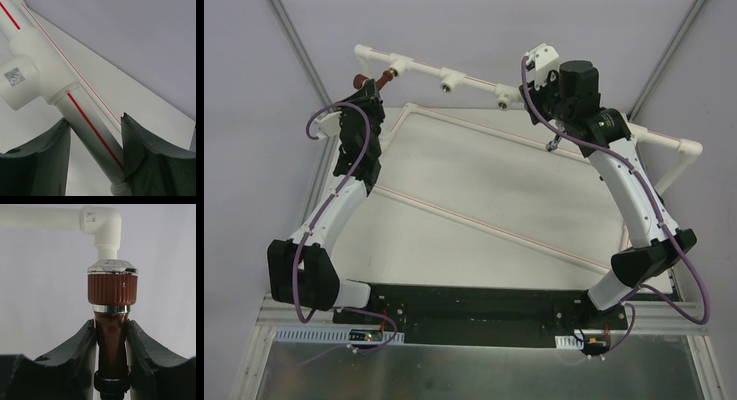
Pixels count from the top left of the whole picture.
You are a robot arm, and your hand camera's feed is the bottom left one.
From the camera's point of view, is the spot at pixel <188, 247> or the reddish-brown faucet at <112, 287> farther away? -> The spot at pixel <188, 247>
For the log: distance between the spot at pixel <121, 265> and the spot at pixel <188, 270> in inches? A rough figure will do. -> 16 inches
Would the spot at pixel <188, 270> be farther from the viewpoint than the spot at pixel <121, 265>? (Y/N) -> Y
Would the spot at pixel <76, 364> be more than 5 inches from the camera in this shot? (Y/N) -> N
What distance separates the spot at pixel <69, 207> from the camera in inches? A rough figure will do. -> 15 inches
